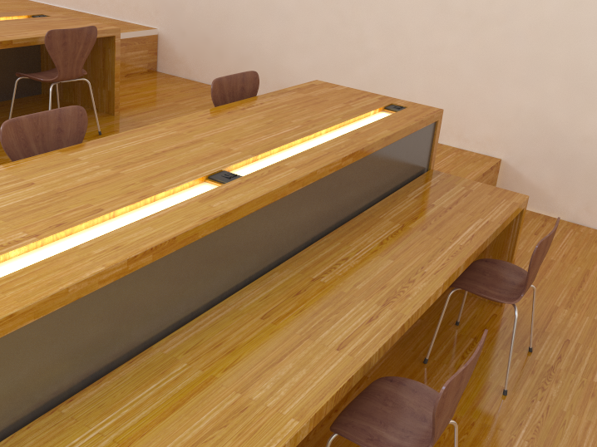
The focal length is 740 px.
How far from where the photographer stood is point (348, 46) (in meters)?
5.46

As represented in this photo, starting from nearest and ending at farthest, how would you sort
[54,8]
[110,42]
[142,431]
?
[142,431] < [110,42] < [54,8]

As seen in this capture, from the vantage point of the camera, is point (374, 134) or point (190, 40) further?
point (190, 40)

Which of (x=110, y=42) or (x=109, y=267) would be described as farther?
(x=110, y=42)

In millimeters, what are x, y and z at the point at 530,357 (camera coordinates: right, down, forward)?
(1058, 612, 3367)

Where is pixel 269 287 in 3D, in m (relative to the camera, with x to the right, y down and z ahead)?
(-0.10, 0.21, 2.49)

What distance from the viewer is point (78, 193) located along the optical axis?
2.27 meters

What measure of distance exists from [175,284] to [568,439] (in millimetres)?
1695

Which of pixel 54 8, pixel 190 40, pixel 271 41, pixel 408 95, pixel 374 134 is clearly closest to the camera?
pixel 374 134

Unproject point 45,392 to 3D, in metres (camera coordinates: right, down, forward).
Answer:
(-0.61, 0.41, 1.82)

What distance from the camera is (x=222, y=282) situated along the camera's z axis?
7.80ft

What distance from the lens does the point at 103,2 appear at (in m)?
6.60

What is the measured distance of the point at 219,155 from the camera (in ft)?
8.93

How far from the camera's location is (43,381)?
5.92 feet

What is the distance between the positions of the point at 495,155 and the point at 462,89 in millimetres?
522

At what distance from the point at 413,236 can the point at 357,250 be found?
301 mm

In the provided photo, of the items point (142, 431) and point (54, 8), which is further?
point (54, 8)

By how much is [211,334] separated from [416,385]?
704 millimetres

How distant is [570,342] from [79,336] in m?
2.50

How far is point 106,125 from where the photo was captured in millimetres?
4919

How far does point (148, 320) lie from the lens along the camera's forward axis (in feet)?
6.87

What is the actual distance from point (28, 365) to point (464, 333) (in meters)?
2.27

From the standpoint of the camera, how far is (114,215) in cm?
218
